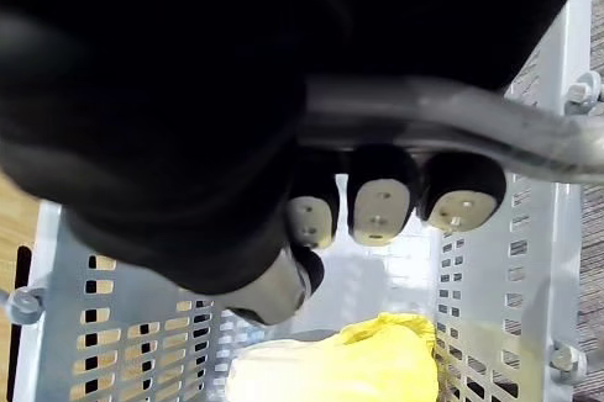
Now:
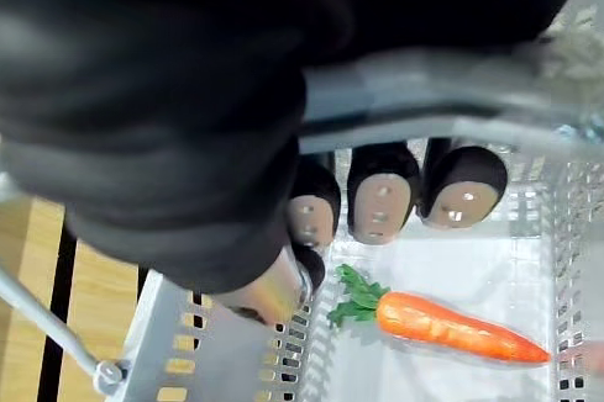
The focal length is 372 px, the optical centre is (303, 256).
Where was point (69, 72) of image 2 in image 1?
on the gripper
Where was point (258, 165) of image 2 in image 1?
on the gripper
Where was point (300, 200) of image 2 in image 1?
on the gripper
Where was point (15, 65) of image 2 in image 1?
on the gripper
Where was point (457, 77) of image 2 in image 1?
moved
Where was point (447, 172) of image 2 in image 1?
on the gripper
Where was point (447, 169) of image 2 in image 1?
on the gripper
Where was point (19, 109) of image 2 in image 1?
on the gripper
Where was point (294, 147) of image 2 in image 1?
on the gripper
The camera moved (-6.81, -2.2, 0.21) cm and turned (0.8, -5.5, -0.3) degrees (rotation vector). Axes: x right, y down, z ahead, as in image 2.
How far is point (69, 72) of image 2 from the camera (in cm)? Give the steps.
Same point in image 1: it moves with the camera, so can't triangulate
Estimated depth: about 4.0 cm
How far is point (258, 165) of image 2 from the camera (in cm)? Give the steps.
Same point in image 1: it moves with the camera, so can't triangulate
Estimated depth: about 5.8 cm
